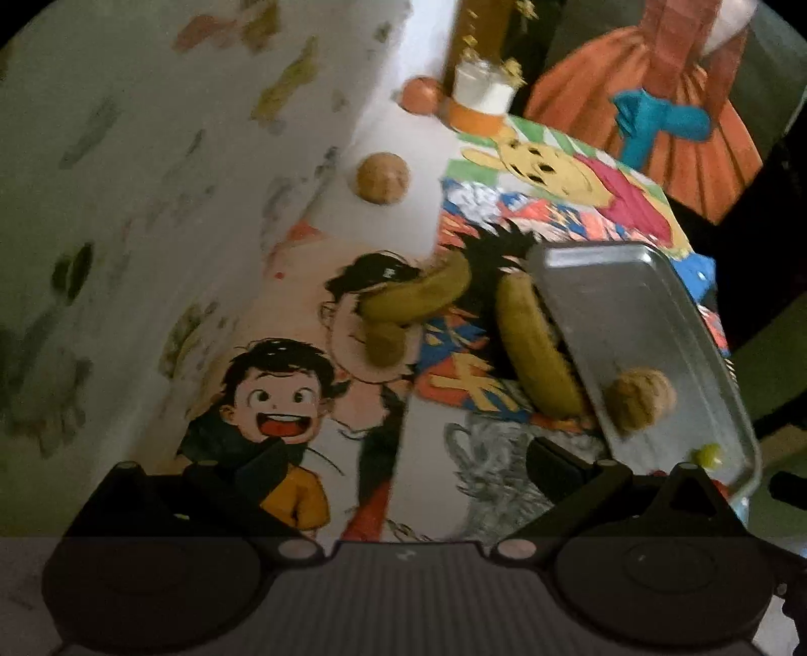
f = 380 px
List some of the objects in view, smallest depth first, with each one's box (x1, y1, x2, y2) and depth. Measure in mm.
small brown fruit: [605, 367, 676, 432], 231 mm
small green fruit: [694, 443, 723, 470], 237 mm
yellow banana: [496, 271, 585, 419], 245 mm
small brown fruit: [364, 321, 407, 368], 246 mm
yellow banana: [359, 250, 471, 324], 262 mm
small brown fruit: [356, 152, 410, 204], 324 mm
metal tray: [527, 242, 761, 501], 326 mm
white and orange cup: [448, 60, 516, 137], 412 mm
brown round fruit: [400, 76, 444, 115], 443 mm

